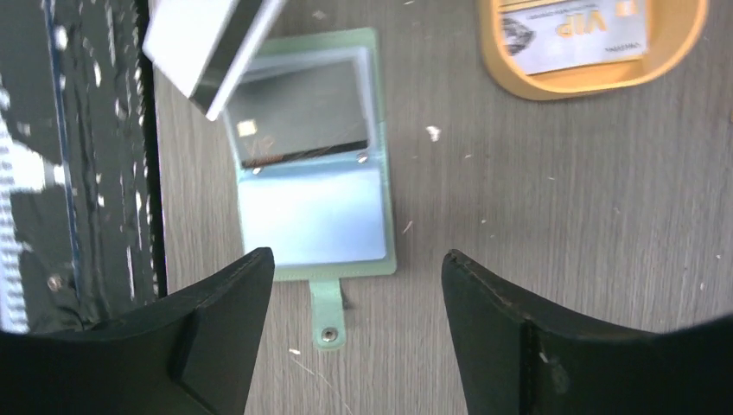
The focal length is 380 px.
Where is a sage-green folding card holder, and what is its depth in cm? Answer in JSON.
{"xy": [303, 112], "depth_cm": 23.4}
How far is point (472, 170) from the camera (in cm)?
24.6
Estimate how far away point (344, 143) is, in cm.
23.5
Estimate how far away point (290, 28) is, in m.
0.24
